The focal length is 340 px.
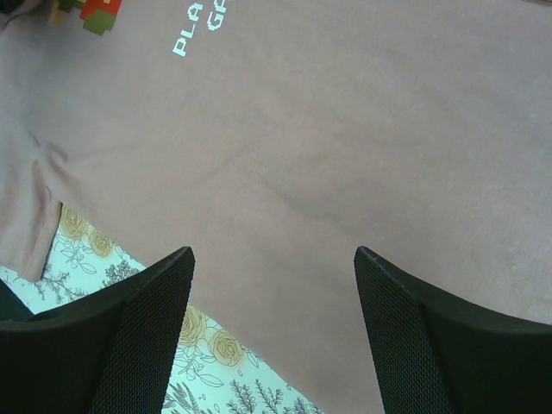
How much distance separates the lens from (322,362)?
219 mm

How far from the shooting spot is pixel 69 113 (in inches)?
12.13

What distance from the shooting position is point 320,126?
8.52 inches

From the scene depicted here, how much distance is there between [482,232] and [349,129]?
9.5 cm

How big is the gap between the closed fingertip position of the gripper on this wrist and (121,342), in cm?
7.8

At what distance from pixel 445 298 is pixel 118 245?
0.267 m

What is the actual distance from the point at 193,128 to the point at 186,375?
0.627 feet

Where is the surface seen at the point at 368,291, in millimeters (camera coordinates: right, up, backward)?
(35, -31, -129)

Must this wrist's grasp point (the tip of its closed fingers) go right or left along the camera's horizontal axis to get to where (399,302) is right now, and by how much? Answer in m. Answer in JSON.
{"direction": "right", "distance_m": 0.036}

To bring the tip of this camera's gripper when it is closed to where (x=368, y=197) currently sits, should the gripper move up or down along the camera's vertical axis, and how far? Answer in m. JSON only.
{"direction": "up", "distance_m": 0.027}

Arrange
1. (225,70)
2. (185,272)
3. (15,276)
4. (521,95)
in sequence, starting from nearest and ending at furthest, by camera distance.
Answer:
(185,272), (521,95), (225,70), (15,276)

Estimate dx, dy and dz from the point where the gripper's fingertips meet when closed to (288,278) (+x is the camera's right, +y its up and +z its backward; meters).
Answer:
(0.010, -0.026, -0.078)

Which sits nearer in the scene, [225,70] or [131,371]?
[131,371]

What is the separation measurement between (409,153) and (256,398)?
19.4cm

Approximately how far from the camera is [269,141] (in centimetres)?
23.1

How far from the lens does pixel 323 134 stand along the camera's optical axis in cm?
21.6

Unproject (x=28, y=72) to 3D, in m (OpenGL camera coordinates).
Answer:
(-0.245, 0.137, -0.330)

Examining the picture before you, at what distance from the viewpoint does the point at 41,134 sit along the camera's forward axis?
1.063ft

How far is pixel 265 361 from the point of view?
235 millimetres

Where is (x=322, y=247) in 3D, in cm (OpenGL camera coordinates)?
(2.9, -2.3, -21.8)

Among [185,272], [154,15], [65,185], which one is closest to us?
[185,272]

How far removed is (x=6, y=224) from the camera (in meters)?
0.346

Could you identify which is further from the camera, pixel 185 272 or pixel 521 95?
pixel 521 95

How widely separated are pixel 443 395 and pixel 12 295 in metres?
0.419

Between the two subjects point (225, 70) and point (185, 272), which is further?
point (225, 70)

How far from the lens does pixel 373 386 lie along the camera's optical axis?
0.207 m

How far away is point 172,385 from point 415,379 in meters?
0.238
